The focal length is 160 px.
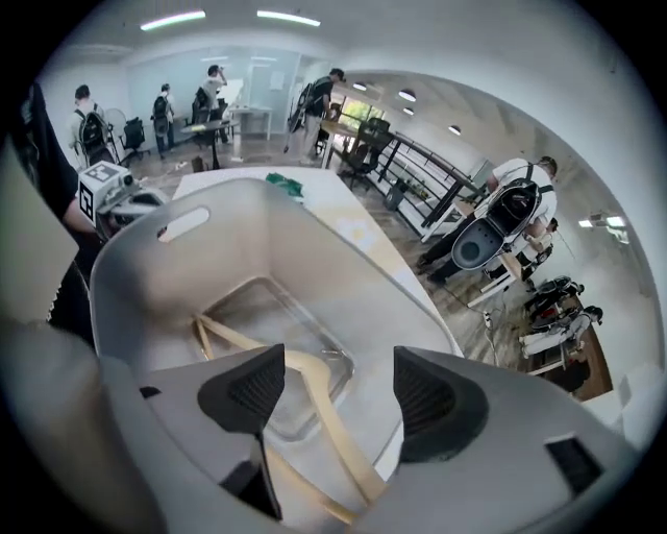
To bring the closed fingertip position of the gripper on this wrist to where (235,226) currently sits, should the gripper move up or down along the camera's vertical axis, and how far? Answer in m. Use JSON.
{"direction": "up", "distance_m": 0.124}

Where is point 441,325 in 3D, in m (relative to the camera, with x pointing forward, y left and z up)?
(0.136, -0.105, -0.056)

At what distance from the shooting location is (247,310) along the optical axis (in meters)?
0.295

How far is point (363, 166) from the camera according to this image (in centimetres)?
220.4

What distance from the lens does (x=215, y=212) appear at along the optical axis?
0.606 ft

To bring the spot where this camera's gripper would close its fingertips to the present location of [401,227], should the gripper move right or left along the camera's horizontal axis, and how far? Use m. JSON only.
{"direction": "right", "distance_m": 0.965}

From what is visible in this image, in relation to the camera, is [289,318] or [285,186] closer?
[289,318]

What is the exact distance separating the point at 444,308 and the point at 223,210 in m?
2.024

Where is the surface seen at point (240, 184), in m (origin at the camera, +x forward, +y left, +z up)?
(0.185, 0.135, 0.121)

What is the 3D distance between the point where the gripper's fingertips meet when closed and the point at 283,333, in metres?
0.222

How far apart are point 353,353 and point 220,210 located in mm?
339

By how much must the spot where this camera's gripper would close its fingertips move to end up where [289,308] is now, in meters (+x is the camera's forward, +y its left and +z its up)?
(0.217, 0.094, -0.028)

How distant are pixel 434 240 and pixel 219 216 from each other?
2768 millimetres

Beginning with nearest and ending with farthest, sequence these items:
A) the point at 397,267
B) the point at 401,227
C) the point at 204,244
the point at 204,244 < the point at 397,267 < the point at 401,227

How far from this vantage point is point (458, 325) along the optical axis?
147.7 cm

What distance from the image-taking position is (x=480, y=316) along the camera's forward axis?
1.671 m

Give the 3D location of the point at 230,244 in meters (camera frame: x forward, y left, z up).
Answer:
(0.241, 0.183, 0.045)

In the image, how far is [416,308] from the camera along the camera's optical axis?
14.8 cm

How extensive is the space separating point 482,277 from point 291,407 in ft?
11.151

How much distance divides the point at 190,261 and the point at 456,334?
2.094 m

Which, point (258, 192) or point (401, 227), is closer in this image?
point (258, 192)

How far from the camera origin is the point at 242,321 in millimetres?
280

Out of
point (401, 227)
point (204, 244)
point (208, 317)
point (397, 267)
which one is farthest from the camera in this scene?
point (401, 227)

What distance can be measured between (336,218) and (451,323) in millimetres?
1737

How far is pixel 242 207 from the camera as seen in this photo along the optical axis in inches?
8.29

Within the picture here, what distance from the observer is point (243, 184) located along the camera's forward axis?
0.616 feet
